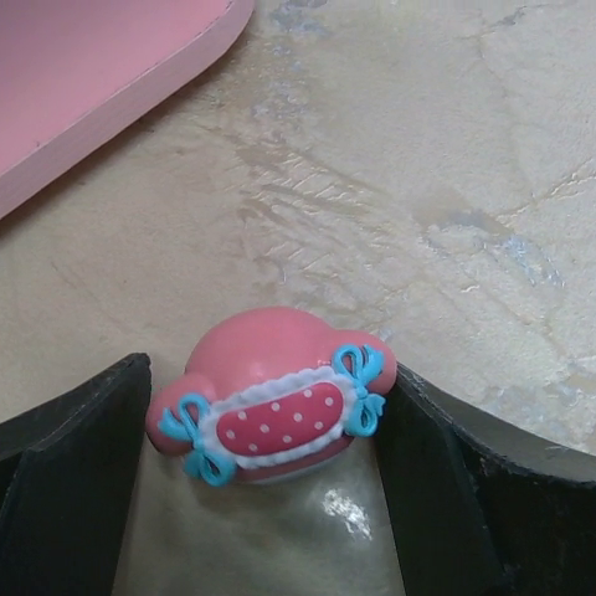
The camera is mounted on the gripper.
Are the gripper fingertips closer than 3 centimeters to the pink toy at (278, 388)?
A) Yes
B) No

B

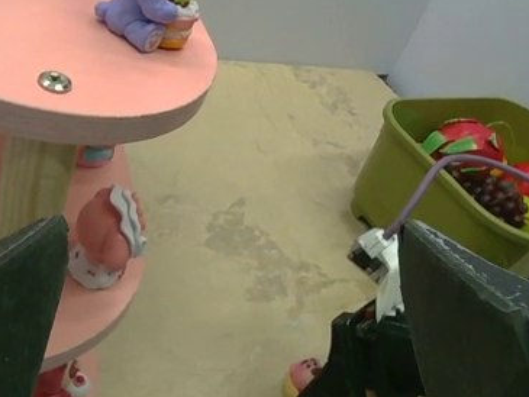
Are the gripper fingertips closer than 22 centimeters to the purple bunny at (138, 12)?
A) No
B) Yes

B

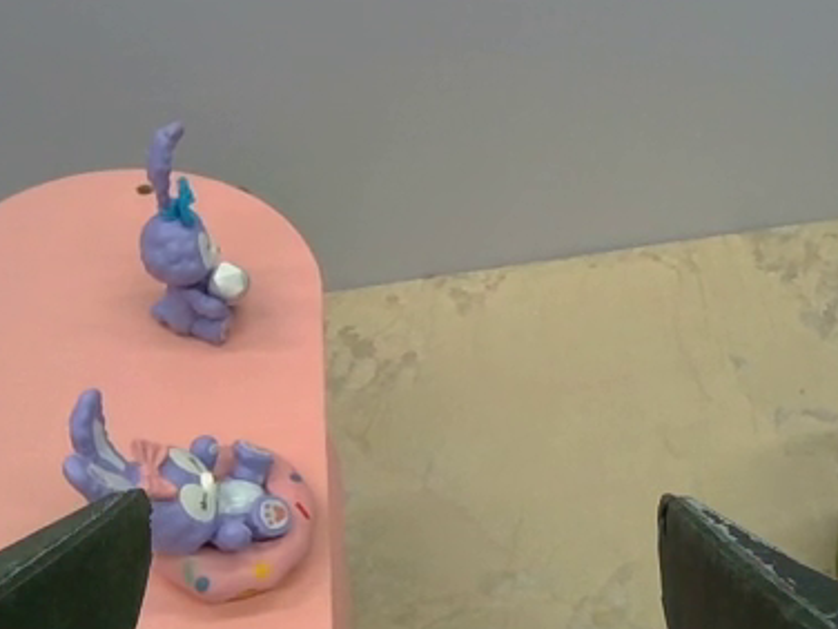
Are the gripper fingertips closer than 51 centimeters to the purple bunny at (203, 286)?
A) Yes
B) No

A

